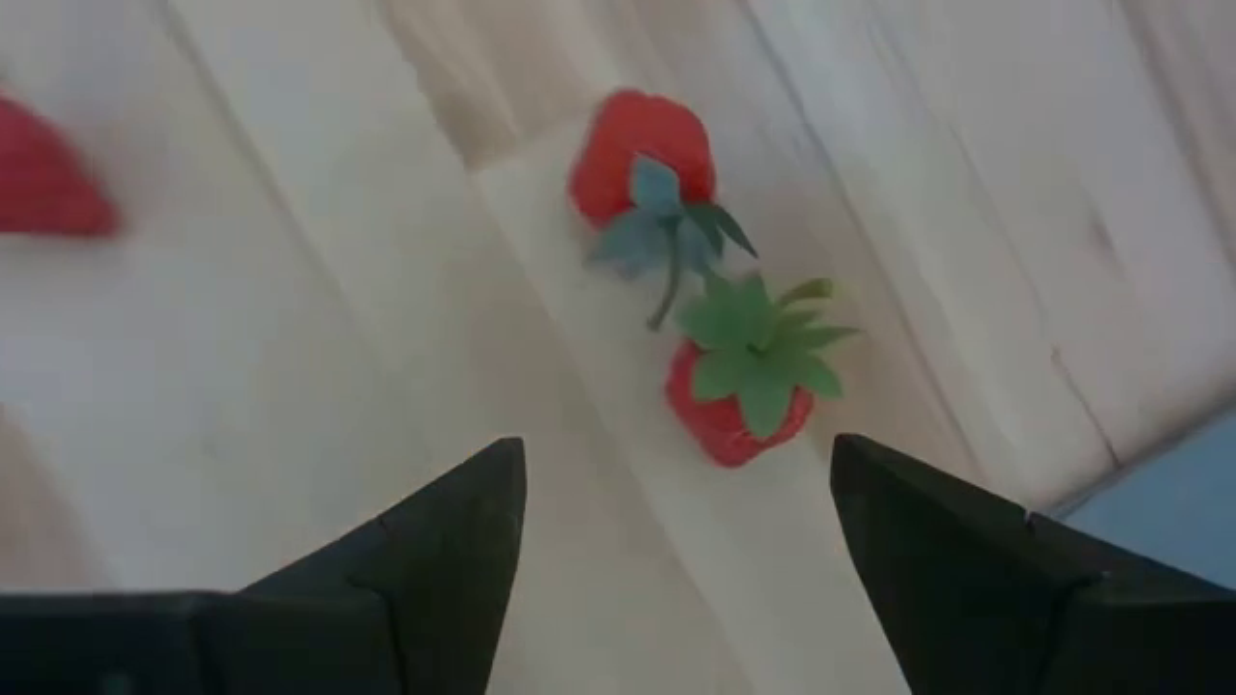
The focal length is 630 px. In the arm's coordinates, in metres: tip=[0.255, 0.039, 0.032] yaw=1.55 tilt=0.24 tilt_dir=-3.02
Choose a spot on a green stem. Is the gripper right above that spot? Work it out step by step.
Green stem: at (659, 321)
Spot straight below the gripper: (671, 412)
Offset right in the image ≈ -0.003 m
Offset up in the image ≈ 0.020 m
Image right, in the arm's axes = (cos(yaw), sin(yaw)) = (cos(1.55), sin(1.55)) = (0.021, 1.000)
Image up, in the arm's axes = (-sin(yaw), cos(yaw)) = (-1.000, 0.021)
Move = offset right * image right + offset up * image up = -0.003 * (0.021, 1.000) + 0.020 * (-1.000, 0.021) = (-0.020, -0.003) m
Goal = tip + move = (0.255, 0.039) + (-0.020, -0.003) = (0.235, 0.036) m
Length of the move = sqrt((-0.020)^2 + (-0.003)^2) = 0.02022 m
Lined up (within 0.02 m)? 0.02022 >= 0.02, so no
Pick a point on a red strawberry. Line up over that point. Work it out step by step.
Red strawberry: at (649, 126)
Spot straight below the gripper: (671, 412)
Offset right in the image ≈ -0.006 m
Offset up in the image ≈ 0.062 m
Image right, in the arm's axes = (cos(yaw), sin(yaw)) = (cos(1.55), sin(1.55)) = (0.021, 1.000)
Image up, in the arm's axes = (-sin(yaw), cos(yaw)) = (-1.000, 0.021)
Move = offset right * image right + offset up * image up = -0.006 * (0.021, 1.000) + 0.062 * (-1.000, 0.021) = (-0.062, -0.005) m
Goal = tip + move = (0.255, 0.039) + (-0.062, -0.005) = (0.193, 0.034) m
Length of the move = sqrt((-0.062)^2 + (-0.005)^2) = 0.062 m
Lined up before the move (within 0.02 m)? 0.062 >= 0.02, so no
